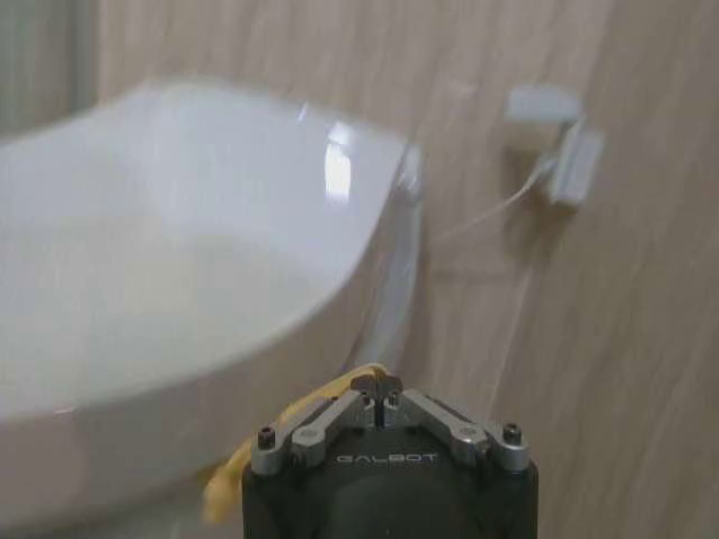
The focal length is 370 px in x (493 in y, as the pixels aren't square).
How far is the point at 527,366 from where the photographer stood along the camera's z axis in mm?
734

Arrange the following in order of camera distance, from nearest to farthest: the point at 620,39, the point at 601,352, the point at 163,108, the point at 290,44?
the point at 163,108 → the point at 601,352 → the point at 620,39 → the point at 290,44

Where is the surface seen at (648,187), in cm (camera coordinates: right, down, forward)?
(40.9, -8.7, 50.4)

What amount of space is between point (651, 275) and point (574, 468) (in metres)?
0.243

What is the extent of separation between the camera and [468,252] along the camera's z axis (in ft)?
2.437

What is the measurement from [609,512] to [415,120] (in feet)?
1.929

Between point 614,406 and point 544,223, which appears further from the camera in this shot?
point 544,223

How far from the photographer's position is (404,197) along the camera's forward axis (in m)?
0.604

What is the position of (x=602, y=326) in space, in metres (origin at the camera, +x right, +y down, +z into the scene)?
(0.374, 0.066, 0.549)

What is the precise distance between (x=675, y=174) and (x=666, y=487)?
0.288m

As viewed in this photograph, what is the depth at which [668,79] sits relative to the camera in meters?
0.508

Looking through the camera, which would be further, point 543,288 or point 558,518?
point 543,288

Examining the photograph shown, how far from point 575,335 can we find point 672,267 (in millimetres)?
216

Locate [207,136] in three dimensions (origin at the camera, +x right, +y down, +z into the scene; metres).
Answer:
(-0.194, -0.128, 0.469)

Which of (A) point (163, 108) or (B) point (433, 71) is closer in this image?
(A) point (163, 108)

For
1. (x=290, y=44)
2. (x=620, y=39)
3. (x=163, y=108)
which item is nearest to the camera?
(x=163, y=108)

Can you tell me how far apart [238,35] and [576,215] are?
0.755 metres

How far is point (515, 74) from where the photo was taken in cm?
69.8

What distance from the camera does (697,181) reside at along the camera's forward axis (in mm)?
416

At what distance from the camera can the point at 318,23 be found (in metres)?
0.768

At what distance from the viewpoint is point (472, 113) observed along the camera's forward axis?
72.2 centimetres

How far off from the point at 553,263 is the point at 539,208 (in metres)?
0.087

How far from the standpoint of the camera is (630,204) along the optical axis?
0.538 meters
